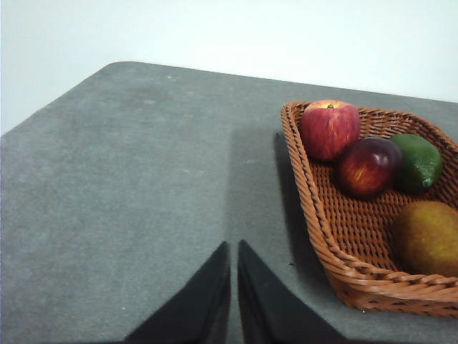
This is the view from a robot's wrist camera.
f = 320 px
<question>Which direction, left or right in the image, do you nudge the green fruit at (418, 161) to move it nearer the red apple at (329, 128)?</question>
<answer>left</answer>
<question>Would moving the gripper left in the camera's view bring it closer to the red apple at (329, 128)?</question>
<answer>no</answer>
<question>If the robot shifts sideways to the camera's right, does it go toward or away from the yellow-brown fruit at (427, 237)?</question>
<answer>toward</answer>
<question>Starting at the camera, which would the arm touch after the shorter straight move, the red apple at (329, 128) or the yellow-brown fruit at (427, 237)?</question>
<answer>the yellow-brown fruit</answer>
